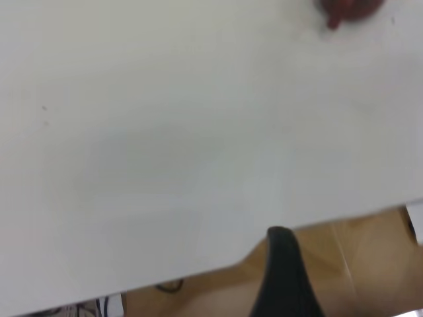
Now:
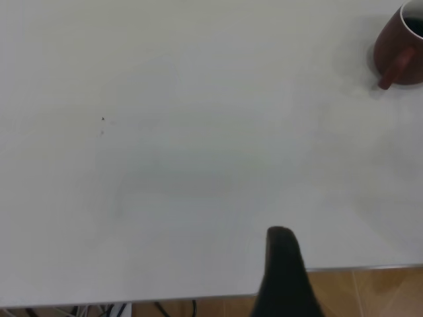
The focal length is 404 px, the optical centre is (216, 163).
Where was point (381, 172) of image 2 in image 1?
[341, 116]
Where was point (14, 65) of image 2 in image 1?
out of view
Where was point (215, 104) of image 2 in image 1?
[161, 71]
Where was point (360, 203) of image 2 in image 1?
[324, 152]
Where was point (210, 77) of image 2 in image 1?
[151, 41]
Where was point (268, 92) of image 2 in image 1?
[215, 49]
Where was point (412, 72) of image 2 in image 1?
[360, 7]
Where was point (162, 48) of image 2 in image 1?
[94, 16]
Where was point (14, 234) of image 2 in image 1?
out of view
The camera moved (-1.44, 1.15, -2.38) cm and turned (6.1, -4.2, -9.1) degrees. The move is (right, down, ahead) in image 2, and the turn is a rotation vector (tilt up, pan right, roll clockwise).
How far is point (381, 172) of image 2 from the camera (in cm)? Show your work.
Match in image 1: (341, 116)
Lens distortion: small
Corrected for the turn = (341, 116) rotated by (-6.1, 4.2, 9.1) degrees = (376, 182)
Parallax in y = 182 - 172 = 10 px
Pixels from centre = 182 - 163 = 19 px
Depth = (focal length * move down - pixels from centre * move ahead) / parallax = (404 * 1.15 - 19 * (-2.38)) / 10 = (464.6 - (-45.22)) / 10 = 509.82 / 10 = 51.0 cm
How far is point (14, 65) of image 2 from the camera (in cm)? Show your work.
Match in image 1: out of view, so can't triangulate
Depth by eye ≈ 57.2 cm
